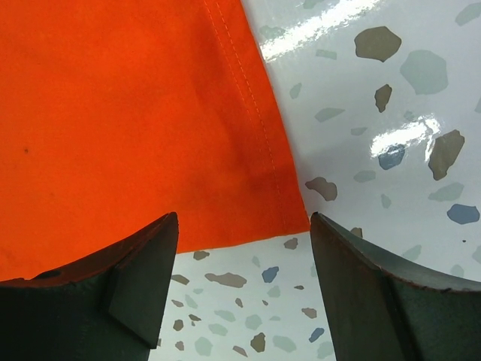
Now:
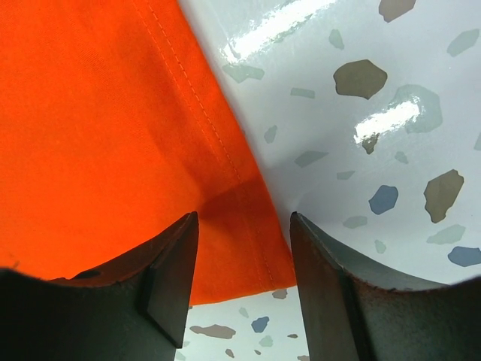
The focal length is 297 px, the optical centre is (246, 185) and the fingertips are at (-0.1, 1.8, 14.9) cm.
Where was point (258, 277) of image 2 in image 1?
[272, 223]
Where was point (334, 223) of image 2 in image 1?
[346, 177]
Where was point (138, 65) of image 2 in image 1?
[189, 23]
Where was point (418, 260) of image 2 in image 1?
[420, 216]
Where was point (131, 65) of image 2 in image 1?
[183, 22]
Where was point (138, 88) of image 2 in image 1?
[187, 42]
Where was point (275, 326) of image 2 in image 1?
[284, 276]
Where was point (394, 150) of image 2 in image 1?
[404, 109]
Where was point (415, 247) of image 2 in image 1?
[417, 203]
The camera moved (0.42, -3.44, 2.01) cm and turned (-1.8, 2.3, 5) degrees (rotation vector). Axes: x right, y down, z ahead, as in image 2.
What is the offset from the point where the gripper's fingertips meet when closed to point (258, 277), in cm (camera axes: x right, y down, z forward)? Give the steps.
In image 1: (272, 223)
Lens distortion: small
With the camera's turn undone = (272, 223) rotated by (1.8, -2.3, -5) degrees = (263, 212)
Shift in y = 212 - 277 = -65 px
Pixels from centre = 212 - 185 = 27 px
Depth = (focal length * move down - pixels from centre * move ahead) / shift = (297 * (-3.44) - 27 * 2.01) / (-65) = (-1021.68 - 54.27) / (-65) = -1075.95 / (-65) = 16.6 cm
Right of the camera = (x - centre x) * depth / focal length = (258 - 246) * 16.6 / 297 = 0.7 cm
Down from the camera = (y - centre y) * depth / focal length = (277 - 185) * 16.6 / 297 = 5.1 cm
Offset = (right, down, depth) - fingertips = (0.7, 5.1, 16.6) - (-0.1, 1.8, 14.9) = (0.8, 3.3, 1.7) cm
Would the fingertips close on that exact spot? no
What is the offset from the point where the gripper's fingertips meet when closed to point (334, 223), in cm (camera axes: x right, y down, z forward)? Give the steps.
In image 1: (346, 177)
Lens distortion: small
With the camera's turn undone = (346, 177) rotated by (1.8, -2.3, -5) degrees = (332, 160)
Shift in y = 160 - 223 = -63 px
Pixels from centre = 160 - 185 = -25 px
Depth = (focal length * move down - pixels from centre * move ahead) / shift = (297 * (-3.44) - (-25) * 2.01) / (-63) = (-1021.68 - (-50.25)) / (-63) = -971.43 / (-63) = 15.4 cm
Right of the camera = (x - centre x) * depth / focal length = (334 - 246) * 15.4 / 297 = 4.6 cm
Down from the camera = (y - centre y) * depth / focal length = (223 - 185) * 15.4 / 297 = 2.0 cm
Offset = (right, down, depth) - fingertips = (4.6, 2.0, 15.4) - (-0.1, 1.8, 14.9) = (4.7, 0.2, 0.5) cm
Would the fingertips close on that exact spot? maybe
